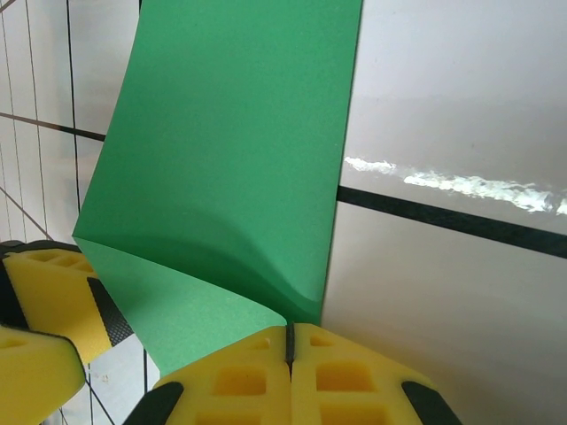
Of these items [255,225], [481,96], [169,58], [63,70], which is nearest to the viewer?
[481,96]

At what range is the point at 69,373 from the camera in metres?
0.094

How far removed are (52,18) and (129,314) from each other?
0.731ft

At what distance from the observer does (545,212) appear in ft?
0.197

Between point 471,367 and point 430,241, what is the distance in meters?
0.027

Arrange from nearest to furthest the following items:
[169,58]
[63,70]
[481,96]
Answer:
[481,96], [169,58], [63,70]

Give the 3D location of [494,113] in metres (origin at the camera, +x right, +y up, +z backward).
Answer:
(0.039, 0.019, -0.063)

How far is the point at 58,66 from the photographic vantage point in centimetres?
23.7

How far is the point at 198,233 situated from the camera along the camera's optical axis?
4.96 inches

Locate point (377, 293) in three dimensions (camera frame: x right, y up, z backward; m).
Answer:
(0.023, -0.019, -0.085)

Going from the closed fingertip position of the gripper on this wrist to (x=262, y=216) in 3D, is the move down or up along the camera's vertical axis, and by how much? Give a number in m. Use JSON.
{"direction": "up", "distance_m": 0.034}

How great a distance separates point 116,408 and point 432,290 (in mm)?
249

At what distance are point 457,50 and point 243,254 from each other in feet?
0.263

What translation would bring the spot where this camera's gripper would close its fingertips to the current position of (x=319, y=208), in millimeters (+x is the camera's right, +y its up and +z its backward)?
(8, 36, 0)

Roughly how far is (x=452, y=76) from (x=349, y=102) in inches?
0.94

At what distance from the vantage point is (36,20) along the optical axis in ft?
0.852

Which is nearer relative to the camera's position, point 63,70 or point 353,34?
point 353,34

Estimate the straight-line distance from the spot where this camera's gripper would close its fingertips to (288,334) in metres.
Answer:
0.012

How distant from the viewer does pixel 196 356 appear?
0.387 feet

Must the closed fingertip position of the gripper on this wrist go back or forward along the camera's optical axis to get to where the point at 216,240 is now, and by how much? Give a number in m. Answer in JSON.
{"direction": "forward", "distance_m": 0.028}

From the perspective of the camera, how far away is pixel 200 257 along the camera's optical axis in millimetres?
126

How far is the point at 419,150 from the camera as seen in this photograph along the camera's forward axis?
2.91 inches

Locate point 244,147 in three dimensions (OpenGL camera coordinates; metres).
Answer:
(-0.012, 0.022, -0.110)

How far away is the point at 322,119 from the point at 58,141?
0.247 meters

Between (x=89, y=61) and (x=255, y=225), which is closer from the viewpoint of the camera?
(x=255, y=225)

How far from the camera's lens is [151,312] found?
0.122m
